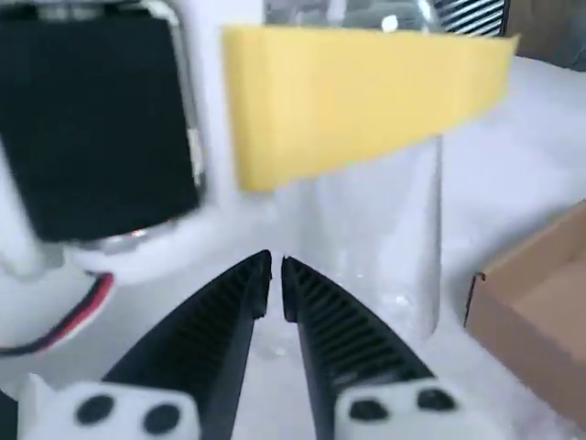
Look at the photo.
Q: Work out how far the surface at (278, 378) is from the camera's viewpoint.
A: Approximately 0.239 meters.
Q: I'd like the distance from the camera to the surface at (507, 148).
A: Approximately 0.398 meters.
Q: When you look at this photo, can you tell me which of the two, the surface at (128, 362) or the surface at (466, 244), is positioned farther away from the camera that took it?
A: The surface at (466, 244).
Q: What distance is the surface at (386, 257) from the camera at?
A: Approximately 0.298 meters.
Q: Now find how far the surface at (386, 257) is from the surface at (278, 378).
A: Approximately 0.115 meters.
Q: How far is the surface at (128, 362) from the surface at (360, 232)?
A: Approximately 0.247 meters.
